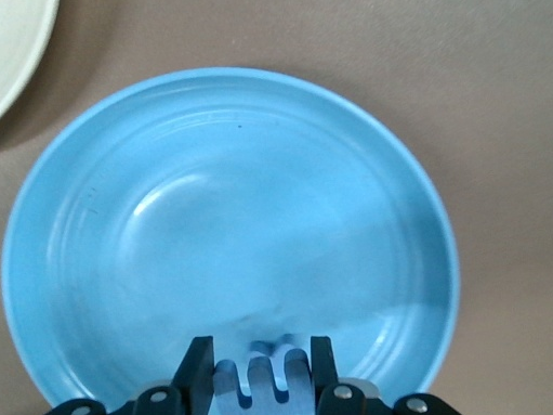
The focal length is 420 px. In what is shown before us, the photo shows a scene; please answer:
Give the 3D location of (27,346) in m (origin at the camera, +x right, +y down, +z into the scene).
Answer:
(-0.113, 0.063, 0.192)

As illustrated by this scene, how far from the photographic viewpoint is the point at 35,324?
0.19 meters

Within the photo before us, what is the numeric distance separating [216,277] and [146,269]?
3.4cm

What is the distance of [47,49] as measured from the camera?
0.608 ft

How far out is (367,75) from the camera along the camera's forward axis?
18.6 cm

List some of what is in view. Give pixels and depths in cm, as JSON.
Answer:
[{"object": "small pale blue foam letter", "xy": [261, 375], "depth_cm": 14.9}, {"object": "round shallow blue plate", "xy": [102, 225], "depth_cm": 19.9}]

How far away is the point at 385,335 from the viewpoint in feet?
0.67

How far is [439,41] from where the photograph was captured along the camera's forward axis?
0.18 metres

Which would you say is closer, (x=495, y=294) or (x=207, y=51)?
(x=207, y=51)

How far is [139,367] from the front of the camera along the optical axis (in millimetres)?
215

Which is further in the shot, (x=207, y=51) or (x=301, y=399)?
(x=207, y=51)

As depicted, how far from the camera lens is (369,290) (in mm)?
204

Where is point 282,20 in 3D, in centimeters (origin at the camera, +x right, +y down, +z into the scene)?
(0.3, -8.2, 18.1)

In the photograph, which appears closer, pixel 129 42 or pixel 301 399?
pixel 301 399

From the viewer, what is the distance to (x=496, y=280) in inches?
8.25

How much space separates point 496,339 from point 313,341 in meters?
0.13

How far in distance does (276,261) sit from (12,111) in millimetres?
139

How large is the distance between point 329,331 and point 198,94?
5.06 inches
